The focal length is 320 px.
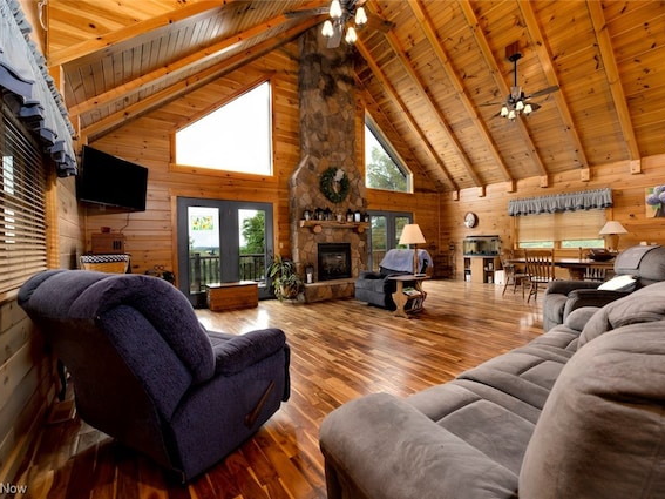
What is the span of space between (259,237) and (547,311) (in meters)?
5.15

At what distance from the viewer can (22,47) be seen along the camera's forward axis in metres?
1.37

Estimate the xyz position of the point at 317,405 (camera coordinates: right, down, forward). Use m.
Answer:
(-0.10, 1.09, 2.23)

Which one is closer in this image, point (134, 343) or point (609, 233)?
point (134, 343)

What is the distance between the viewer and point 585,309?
213 centimetres

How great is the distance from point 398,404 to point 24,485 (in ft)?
6.05

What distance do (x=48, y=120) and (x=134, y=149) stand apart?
412cm

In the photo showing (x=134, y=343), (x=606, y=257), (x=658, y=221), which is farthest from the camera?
(x=658, y=221)

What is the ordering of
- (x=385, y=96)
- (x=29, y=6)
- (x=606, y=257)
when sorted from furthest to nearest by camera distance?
(x=385, y=96) → (x=606, y=257) → (x=29, y=6)

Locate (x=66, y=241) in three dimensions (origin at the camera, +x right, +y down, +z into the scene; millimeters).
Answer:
(-2762, -86, 3395)

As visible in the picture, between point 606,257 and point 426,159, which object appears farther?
point 426,159

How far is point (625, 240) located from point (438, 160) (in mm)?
4518

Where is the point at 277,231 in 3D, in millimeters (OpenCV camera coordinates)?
(-1138, -369, 6681)

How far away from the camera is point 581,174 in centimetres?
698

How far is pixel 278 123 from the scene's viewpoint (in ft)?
22.3

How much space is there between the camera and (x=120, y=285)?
119 centimetres

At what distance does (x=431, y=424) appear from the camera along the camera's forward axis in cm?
86

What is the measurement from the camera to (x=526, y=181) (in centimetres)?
793

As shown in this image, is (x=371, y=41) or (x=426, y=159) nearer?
(x=371, y=41)

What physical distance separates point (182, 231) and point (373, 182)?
4977 millimetres

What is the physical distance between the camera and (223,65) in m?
5.40

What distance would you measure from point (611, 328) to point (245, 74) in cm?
718

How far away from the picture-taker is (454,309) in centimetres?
515
